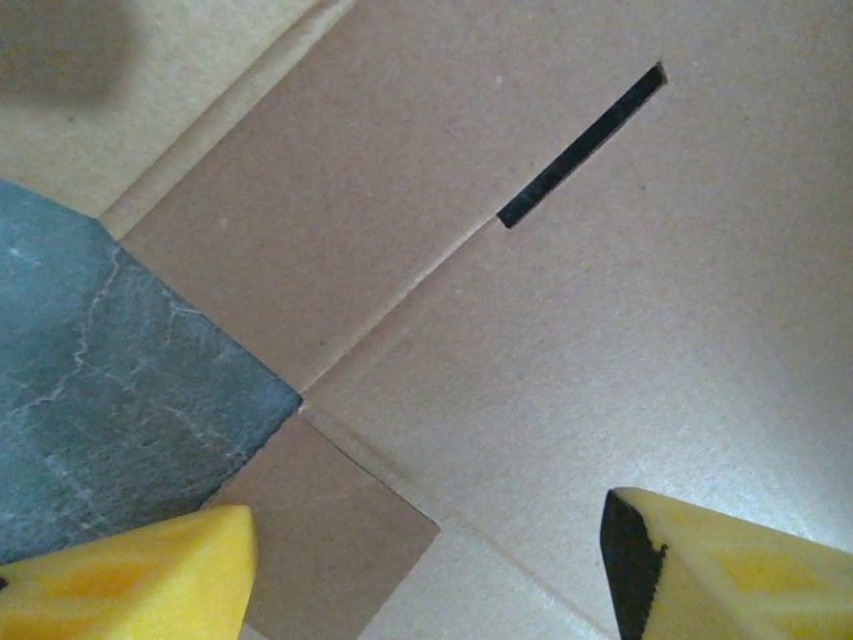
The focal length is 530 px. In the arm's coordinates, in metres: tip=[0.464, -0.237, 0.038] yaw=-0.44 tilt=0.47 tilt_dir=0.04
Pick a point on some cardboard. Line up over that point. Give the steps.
Cardboard: at (339, 536)
Spot straight below the gripper: (389, 465)
Error right in the picture ~ -0.012 m
Error up in the picture ~ -0.014 m
Picture right, in the arm's axes = (cos(yaw), sin(yaw)) = (cos(-0.44), sin(-0.44)) = (0.905, -0.426)
Picture up, in the arm's axes = (-sin(yaw), cos(yaw)) = (0.426, 0.905)
Move = error right * picture right + error up * picture up = -0.012 * (0.905, -0.426) + (-0.014) * (0.426, 0.905) = (-0.017, -0.008) m
New position = tip + move = (0.464, -0.237) + (-0.017, -0.008) = (0.447, -0.245) m
Distance to move = sqrt((-0.017)**2 + (-0.008)**2) = 0.019 m
Lined up to begin with (within 0.02 m)? 0.019 < 0.02, so yes
